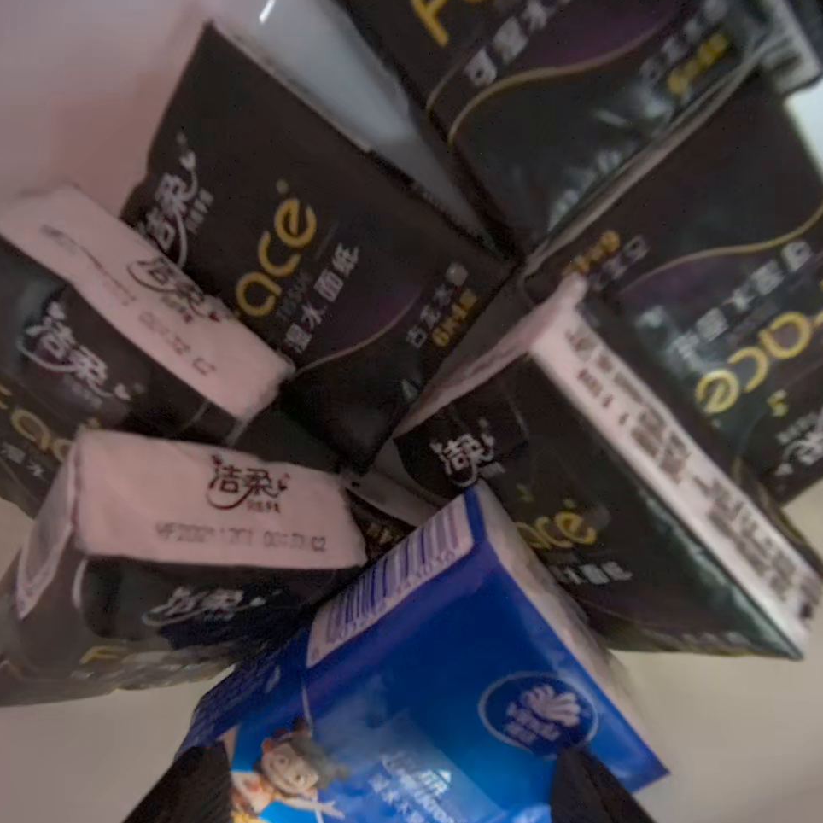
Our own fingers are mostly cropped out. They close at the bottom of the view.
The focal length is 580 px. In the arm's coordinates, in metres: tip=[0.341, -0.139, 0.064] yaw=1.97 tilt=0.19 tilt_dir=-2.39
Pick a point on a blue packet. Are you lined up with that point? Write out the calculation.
Blue packet: pixel (394, 732)
Spot straight below the gripper: (393, 783)
Gap right in the picture: about 0.000 m
Gap up in the picture: about 0.011 m
Picture right, in the arm's axes = (cos(yaw), sin(yaw)) = (cos(1.97), sin(1.97)) = (-0.389, 0.921)
Picture up, in the arm's axes = (-sin(yaw), cos(yaw)) = (-0.921, -0.389)
Move = gap right * picture right + gap up * picture up = 0.000 * (-0.389, 0.921) + 0.011 * (-0.921, -0.389) = (-0.010, -0.004) m
Target = tip + move = (0.341, -0.139) + (-0.010, -0.004) = (0.331, -0.143) m
Length of the move = sqrt((-0.010)^2 + (-0.004)^2) = 0.011 m
Lined up (within 0.02 m)? 0.011 < 0.02, so yes
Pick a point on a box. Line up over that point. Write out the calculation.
Box: pixel (292, 223)
Spot straight below the gripper: (393, 783)
Gap right in the picture: about -0.018 m
Gap up in the picture: about 0.083 m
Picture right, in the arm's axes = (cos(yaw), sin(yaw)) = (cos(1.97), sin(1.97)) = (-0.389, 0.921)
Picture up, in the arm's axes = (-sin(yaw), cos(yaw)) = (-0.921, -0.389)
Move = gap right * picture right + gap up * picture up = -0.018 * (-0.389, 0.921) + 0.083 * (-0.921, -0.389) = (-0.069, -0.049) m
Target = tip + move = (0.341, -0.139) + (-0.069, -0.049) = (0.272, -0.188) m
Length of the move = sqrt((-0.069)^2 + (-0.049)^2) = 0.085 m
Lined up before the move (within 0.02 m)? 0.085 >= 0.02, so no
